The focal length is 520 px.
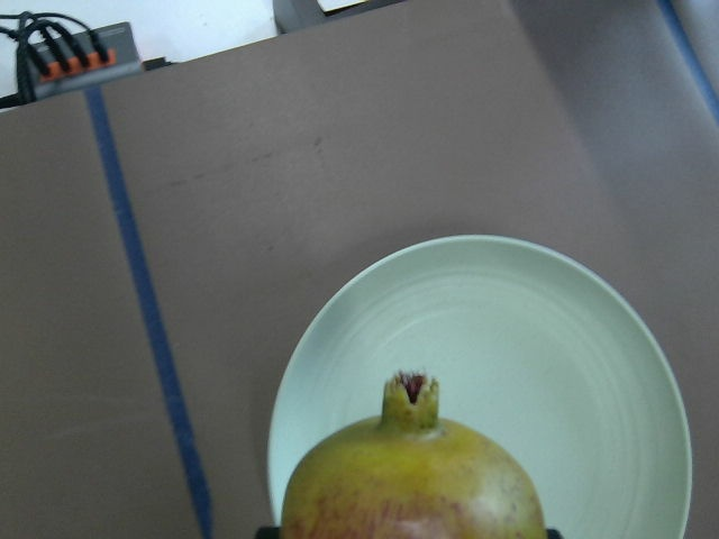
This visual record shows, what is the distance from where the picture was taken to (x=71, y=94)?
1.050ft

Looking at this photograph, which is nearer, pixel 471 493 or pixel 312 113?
pixel 471 493

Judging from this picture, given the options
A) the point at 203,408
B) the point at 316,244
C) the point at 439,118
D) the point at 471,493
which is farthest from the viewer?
the point at 439,118

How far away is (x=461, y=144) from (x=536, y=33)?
104mm

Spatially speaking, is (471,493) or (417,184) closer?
(471,493)

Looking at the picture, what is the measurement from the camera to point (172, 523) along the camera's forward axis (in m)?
0.274

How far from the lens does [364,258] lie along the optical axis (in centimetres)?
31.5

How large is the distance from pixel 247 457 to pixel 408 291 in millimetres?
128

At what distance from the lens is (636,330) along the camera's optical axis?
0.972 feet

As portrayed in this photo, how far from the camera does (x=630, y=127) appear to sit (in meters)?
0.353

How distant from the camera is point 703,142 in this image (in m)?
0.357

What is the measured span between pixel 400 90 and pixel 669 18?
0.212 meters

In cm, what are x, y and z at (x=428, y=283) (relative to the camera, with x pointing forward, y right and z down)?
(30.1, 3.9, 0.9)

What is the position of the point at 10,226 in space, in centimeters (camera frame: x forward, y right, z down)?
(29.8, -20.2, -2.4)

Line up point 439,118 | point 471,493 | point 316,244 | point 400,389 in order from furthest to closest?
point 439,118
point 316,244
point 400,389
point 471,493

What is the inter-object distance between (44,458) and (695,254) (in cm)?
40.7

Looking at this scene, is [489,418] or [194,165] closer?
[489,418]

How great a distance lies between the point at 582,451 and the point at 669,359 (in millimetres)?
84

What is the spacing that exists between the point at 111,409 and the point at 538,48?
35.4 cm

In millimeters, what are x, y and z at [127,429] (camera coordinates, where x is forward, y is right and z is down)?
(282, -127, 88)

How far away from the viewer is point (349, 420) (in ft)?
0.932

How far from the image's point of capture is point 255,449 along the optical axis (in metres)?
0.286

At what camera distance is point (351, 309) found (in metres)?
0.287
